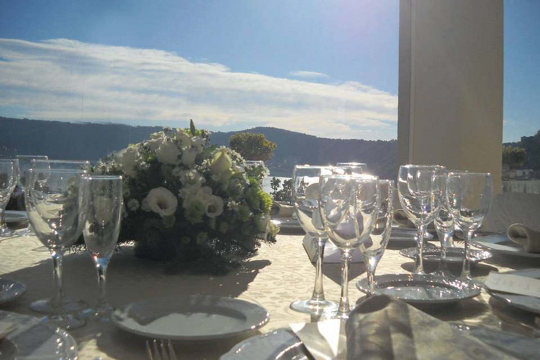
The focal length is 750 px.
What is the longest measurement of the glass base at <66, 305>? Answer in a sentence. The maximum extent of the glass base at <66, 305> is roughly 3.0 inches.
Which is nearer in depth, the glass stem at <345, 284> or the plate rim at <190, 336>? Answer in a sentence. Depth-wise, of the glass stem at <345, 284> and the plate rim at <190, 336>, the nearer is the plate rim.
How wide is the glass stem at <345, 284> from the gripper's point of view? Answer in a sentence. The estimated width of the glass stem at <345, 284> is 0.3 inches.
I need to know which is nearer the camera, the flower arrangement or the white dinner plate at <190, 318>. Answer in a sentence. Between the flower arrangement and the white dinner plate at <190, 318>, the one that comes first in depth is the white dinner plate.
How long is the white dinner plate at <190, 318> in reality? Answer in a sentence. The estimate for the length of the white dinner plate at <190, 318> is 7.3 inches.
